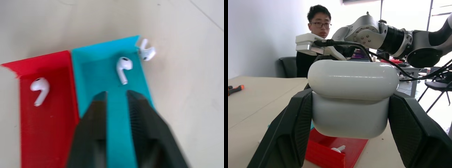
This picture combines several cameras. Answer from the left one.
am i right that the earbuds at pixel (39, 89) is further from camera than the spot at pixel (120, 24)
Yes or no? no
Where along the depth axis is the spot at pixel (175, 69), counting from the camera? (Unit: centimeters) 17.8 cm
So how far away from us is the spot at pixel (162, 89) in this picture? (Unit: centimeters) 17.1 cm
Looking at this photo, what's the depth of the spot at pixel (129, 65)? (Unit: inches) 6.3 in
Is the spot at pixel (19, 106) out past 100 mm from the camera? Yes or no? yes
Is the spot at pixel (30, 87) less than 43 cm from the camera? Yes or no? yes
